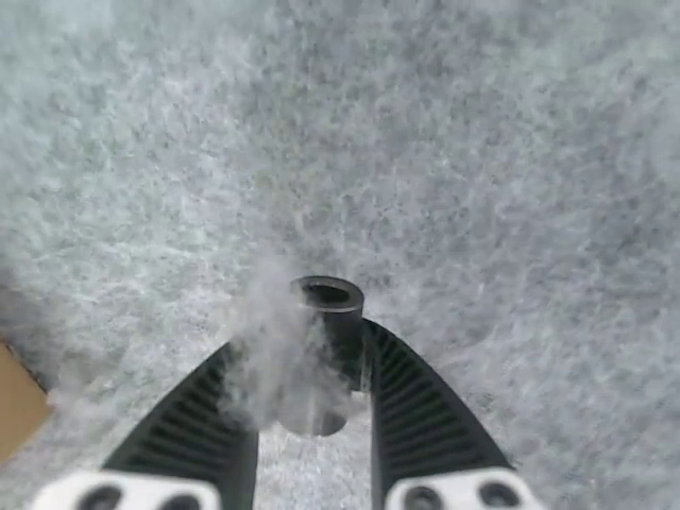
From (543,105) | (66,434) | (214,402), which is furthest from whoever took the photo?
(66,434)

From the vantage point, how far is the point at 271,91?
0.13 m

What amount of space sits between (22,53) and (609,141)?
16.0 centimetres

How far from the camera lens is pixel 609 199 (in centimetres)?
12.5

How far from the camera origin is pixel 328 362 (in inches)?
4.41

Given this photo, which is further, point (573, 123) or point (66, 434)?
point (66, 434)

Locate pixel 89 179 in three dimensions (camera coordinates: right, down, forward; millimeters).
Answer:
(-76, -22, 140)

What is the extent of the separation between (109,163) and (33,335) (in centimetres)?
6.4

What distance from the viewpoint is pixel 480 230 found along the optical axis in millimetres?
131

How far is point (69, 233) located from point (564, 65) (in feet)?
0.48

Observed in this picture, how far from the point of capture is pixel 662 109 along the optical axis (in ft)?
0.39

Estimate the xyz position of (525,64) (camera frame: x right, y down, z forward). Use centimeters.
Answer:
(4.3, -4.8, 12.0)

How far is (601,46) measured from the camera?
11.7 centimetres

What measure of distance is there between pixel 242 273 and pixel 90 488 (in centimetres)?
7.5

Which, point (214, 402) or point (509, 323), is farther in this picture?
point (509, 323)

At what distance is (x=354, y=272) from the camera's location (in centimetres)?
13.8

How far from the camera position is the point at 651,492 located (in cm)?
14.5

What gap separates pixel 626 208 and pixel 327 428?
9.4cm

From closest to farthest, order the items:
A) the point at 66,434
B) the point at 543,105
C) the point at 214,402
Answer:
the point at 214,402, the point at 543,105, the point at 66,434

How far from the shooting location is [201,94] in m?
0.13

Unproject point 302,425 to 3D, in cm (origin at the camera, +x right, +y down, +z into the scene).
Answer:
(-1.1, 3.8, 10.8)

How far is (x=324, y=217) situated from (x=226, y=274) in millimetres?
35

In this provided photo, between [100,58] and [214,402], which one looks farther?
[100,58]
